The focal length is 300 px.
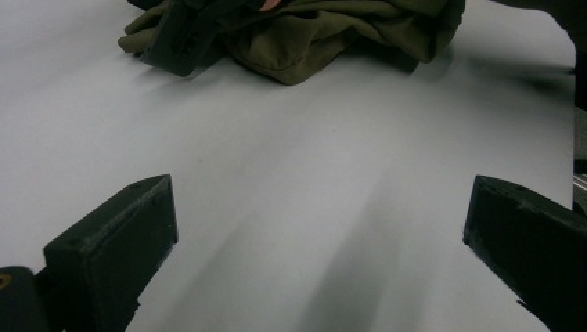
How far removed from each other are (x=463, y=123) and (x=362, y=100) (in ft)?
0.226

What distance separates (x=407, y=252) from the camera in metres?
0.138

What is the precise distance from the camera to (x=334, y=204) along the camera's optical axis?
146 millimetres

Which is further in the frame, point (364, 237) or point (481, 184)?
point (364, 237)

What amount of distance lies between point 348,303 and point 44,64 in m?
0.198

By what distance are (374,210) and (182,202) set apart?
9.0 centimetres

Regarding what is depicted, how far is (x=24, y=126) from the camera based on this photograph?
14.0 cm

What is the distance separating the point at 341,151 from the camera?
0.542 ft

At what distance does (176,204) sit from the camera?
132 mm

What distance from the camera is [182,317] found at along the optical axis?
10.8 cm

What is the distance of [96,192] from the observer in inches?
5.04

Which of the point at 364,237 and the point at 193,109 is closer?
the point at 364,237

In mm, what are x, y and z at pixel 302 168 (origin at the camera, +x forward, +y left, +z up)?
(154, -5, -1)

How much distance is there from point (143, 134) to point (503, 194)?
0.487ft

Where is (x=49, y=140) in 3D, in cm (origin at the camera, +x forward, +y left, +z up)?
(13.8, 11.3, 1.2)

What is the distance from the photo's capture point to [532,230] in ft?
0.218

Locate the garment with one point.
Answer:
(332,35)

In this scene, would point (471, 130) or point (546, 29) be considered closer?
point (471, 130)
